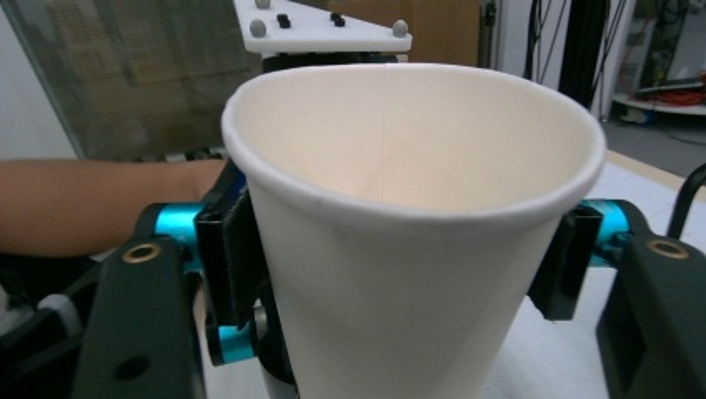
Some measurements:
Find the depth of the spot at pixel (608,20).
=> roughly 49.5 in
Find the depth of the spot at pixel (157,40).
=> roughly 60.0 in
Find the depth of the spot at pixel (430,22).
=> roughly 68.8 in
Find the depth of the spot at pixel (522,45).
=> roughly 70.2 in
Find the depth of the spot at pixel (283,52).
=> roughly 5.8 in
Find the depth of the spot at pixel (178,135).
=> roughly 67.1 in
